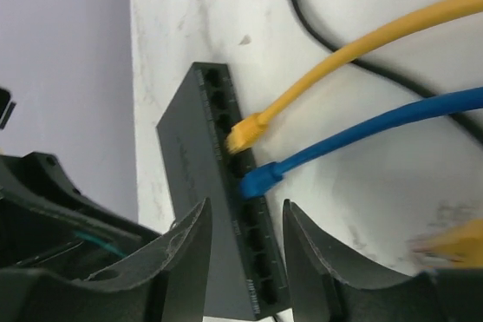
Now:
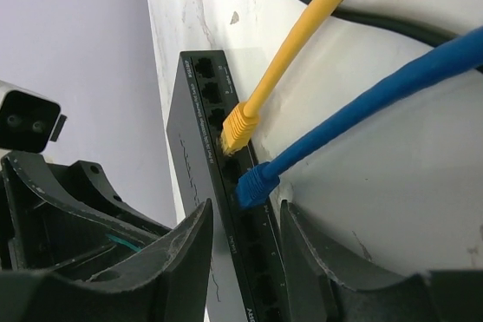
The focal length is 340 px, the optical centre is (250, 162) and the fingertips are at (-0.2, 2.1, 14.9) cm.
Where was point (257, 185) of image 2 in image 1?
[265, 180]
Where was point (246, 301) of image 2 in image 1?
[246, 273]
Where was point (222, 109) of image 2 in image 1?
[227, 115]
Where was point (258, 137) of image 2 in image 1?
[260, 141]
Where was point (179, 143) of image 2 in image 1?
[174, 140]
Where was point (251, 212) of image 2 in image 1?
[251, 202]
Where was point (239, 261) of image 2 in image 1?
[241, 241]
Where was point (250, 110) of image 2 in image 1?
[264, 120]
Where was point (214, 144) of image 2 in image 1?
[221, 144]
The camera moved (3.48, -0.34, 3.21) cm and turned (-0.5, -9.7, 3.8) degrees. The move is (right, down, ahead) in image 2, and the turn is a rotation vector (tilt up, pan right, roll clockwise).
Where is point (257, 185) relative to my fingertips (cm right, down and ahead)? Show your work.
Same point in image 1: (265, 180)
Lens distortion: small
With the camera's turn undone = (265, 180) rotated by (0.5, 9.7, -3.8) degrees = (325, 174)
Disparity in x = 325 - 257 = 68 px
Pixels from centre = 325 - 250 = 75 px
Depth = (focal length * move right - pixels from centre * move ahead) / disparity = (340 * 3.48 - 75 * 3.21) / 68 = (1183.2 - 240.75) / 68 = 942.45 / 68 = 13.9 cm
Right of the camera = (x - centre x) * depth / focal length = (257 - 250) * 13.9 / 340 = 0.3 cm
Down from the camera = (y - centre y) * depth / focal length = (185 - 162) * 13.9 / 340 = 0.9 cm
Offset = (right, down, depth) - fingertips = (0.3, 0.9, 13.9) - (-0.2, 2.1, 14.9) = (0.5, -1.2, -1.0) cm
Between the fingers? maybe
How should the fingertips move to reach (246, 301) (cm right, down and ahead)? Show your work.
Same point in image 1: (246, 273)
Lens distortion: small
With the camera's turn undone = (246, 273) rotated by (0.5, 9.7, -3.8) degrees = (311, 269)
Disparity in x = 311 - 246 = 65 px
Pixels from centre = 311 - 250 = 61 px
Depth = (focal length * move right - pixels from centre * move ahead) / disparity = (340 * 3.48 - 61 * 3.21) / 65 = (1183.2 - 195.81) / 65 = 987.39 / 65 = 15.2 cm
Right of the camera = (x - centre x) * depth / focal length = (246 - 250) * 15.2 / 340 = -0.2 cm
Down from the camera = (y - centre y) * depth / focal length = (301 - 162) * 15.2 / 340 = 6.2 cm
Offset = (right, down, depth) - fingertips = (-0.2, 6.2, 15.2) - (-0.2, 2.1, 14.9) = (0.0, 4.1, 0.3) cm
Between the fingers? no
